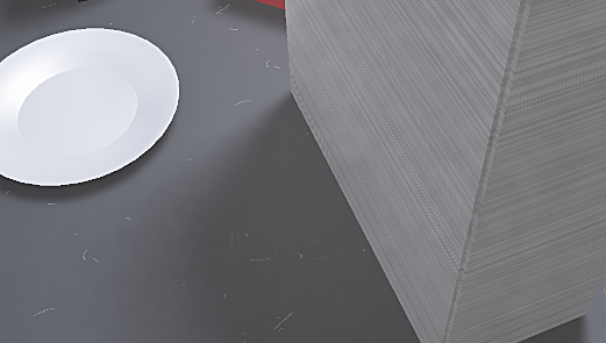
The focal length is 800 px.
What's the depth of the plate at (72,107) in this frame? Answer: 0.929 m
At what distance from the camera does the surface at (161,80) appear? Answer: 0.935 m
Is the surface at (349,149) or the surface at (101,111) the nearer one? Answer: The surface at (349,149)
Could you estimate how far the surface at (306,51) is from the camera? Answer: 0.805 m
